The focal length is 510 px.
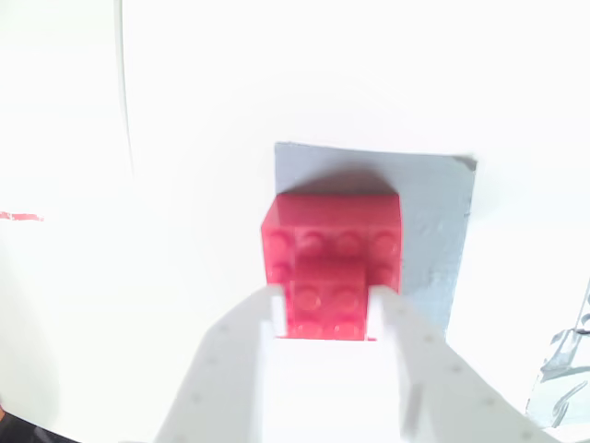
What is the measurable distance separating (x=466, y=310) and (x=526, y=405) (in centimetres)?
5.7

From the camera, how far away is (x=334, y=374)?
0.161 m

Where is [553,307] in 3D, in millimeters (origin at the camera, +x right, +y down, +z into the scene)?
(79, 35, 141)

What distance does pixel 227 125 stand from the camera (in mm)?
132

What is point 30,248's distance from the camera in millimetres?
162

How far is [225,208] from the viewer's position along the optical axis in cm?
14.3

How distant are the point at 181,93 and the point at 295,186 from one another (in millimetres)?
41

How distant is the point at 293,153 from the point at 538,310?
9.2 centimetres

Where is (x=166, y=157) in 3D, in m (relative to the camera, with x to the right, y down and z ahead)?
(-0.042, -0.012, 0.139)

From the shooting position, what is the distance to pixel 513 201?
12.9 cm

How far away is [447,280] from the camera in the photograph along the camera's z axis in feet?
0.463

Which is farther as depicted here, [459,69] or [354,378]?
[354,378]

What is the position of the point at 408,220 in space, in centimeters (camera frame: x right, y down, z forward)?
(2.7, 0.6, 13.6)

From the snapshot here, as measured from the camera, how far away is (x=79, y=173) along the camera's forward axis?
0.146 m

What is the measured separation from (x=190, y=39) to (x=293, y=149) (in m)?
0.041

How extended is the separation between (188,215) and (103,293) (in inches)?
2.04

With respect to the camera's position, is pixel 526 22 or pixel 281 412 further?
pixel 281 412

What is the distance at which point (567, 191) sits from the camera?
0.126 metres

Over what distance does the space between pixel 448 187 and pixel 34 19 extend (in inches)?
5.35

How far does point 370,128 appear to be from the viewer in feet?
0.417

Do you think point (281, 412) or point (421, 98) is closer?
point (421, 98)
